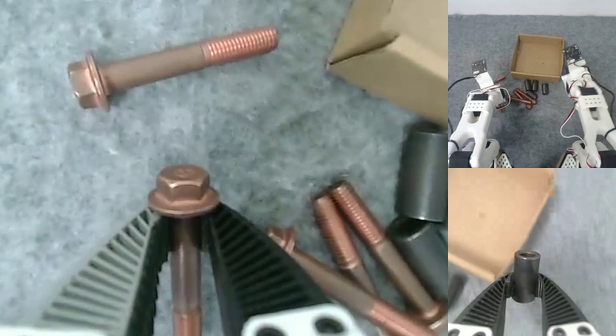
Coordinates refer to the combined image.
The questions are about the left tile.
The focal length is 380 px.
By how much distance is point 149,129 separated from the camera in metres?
0.133

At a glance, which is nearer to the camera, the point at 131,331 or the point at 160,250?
the point at 131,331

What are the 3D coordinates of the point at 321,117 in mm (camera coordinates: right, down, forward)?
(38, -20, 147)

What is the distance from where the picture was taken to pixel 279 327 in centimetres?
7.5

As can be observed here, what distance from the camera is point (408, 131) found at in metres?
0.155

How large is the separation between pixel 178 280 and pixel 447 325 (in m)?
0.111

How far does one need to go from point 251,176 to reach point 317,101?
0.126ft

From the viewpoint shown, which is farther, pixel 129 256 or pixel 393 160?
pixel 393 160

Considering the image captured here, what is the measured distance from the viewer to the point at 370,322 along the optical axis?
0.491 ft

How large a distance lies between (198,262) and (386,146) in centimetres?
9.0

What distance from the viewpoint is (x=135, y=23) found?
0.130 metres

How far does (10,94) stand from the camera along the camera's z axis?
124 millimetres

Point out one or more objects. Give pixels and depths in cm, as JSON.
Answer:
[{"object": "copper bolt", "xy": [183, 194], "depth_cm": 11.0}]

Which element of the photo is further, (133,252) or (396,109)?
(396,109)

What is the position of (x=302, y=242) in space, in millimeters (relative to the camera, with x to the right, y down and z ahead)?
(31, 30, 150)

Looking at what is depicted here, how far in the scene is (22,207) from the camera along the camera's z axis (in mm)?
128

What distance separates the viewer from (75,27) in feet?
0.412

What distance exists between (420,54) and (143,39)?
0.293ft
